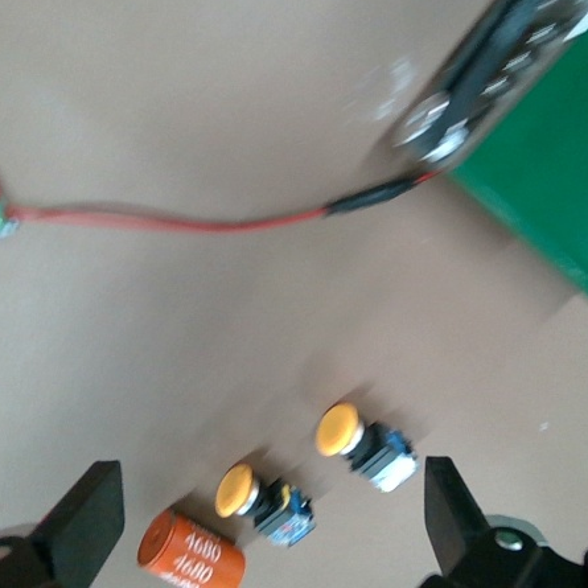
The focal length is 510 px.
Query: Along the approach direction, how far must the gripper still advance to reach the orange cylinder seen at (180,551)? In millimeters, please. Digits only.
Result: 223
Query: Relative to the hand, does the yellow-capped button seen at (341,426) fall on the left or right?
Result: right
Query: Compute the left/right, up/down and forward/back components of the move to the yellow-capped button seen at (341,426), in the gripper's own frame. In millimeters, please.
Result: 33 to the right; 65 down; 205 forward
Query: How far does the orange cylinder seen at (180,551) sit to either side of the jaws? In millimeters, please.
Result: 92 to the left
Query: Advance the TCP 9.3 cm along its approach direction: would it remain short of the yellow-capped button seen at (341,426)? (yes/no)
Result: yes
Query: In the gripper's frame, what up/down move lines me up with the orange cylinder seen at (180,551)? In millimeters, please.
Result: 176 down
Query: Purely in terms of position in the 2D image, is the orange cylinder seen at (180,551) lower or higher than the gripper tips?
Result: lower
